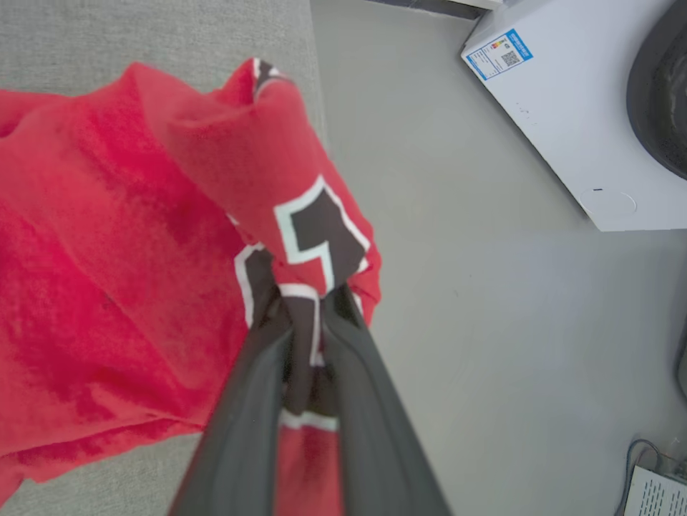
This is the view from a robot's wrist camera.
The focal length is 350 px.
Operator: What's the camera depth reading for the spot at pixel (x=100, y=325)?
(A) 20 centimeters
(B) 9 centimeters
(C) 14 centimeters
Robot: C
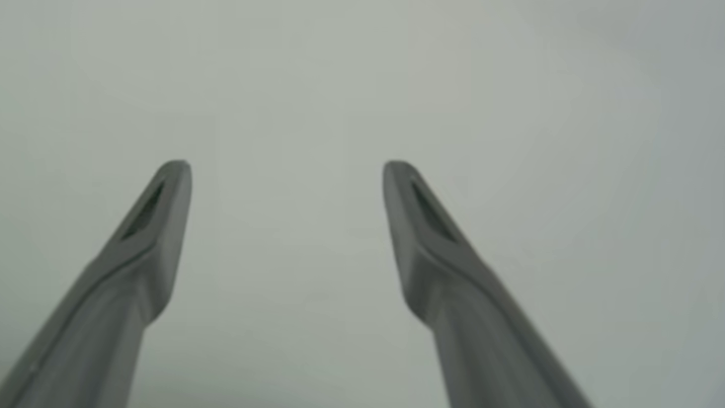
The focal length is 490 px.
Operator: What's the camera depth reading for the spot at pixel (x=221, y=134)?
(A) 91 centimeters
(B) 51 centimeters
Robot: B
